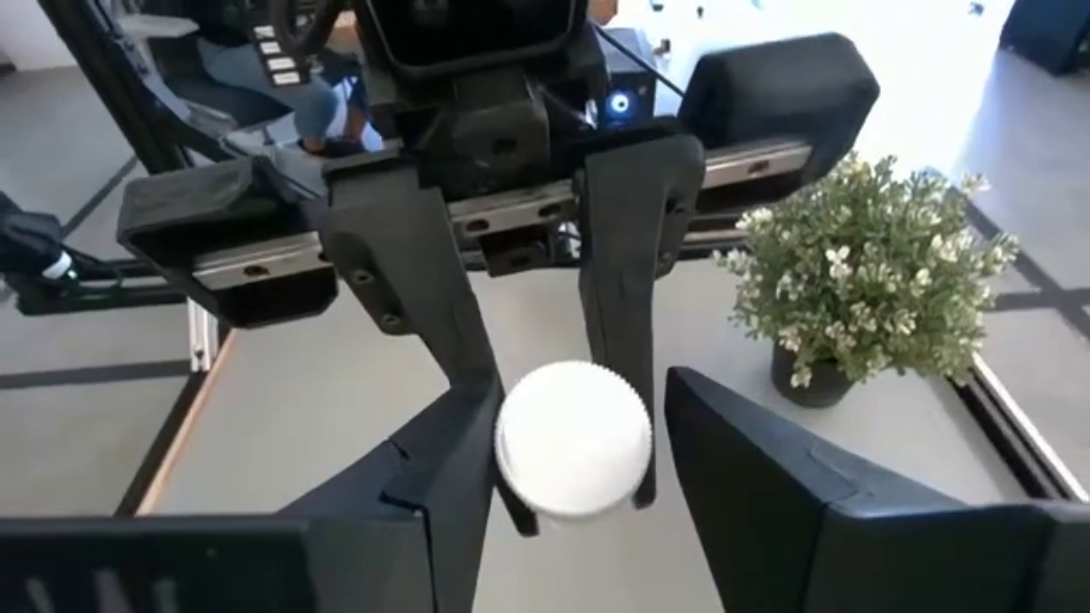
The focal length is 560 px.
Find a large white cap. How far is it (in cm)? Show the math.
Position in the image: (573, 424)
Endpoints: (494, 440), (651, 440)
Size in the image = 651 − 494 = 157 px
True size ≈ 2.5 cm
Depth = focal length × true size / size in the image = 560 × 2.5 / 157 = 8.9 cm
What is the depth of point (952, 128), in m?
2.53
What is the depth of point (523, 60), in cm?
13.3
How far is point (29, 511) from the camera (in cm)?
152.2
